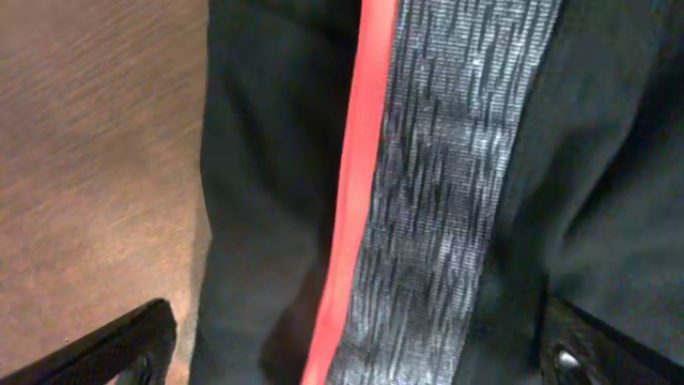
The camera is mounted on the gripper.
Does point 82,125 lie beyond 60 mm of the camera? Yes.
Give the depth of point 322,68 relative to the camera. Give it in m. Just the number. 0.122
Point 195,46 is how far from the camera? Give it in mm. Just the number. 129
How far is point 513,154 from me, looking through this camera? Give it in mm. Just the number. 106
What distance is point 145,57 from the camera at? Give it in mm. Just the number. 132
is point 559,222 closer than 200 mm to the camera Yes.
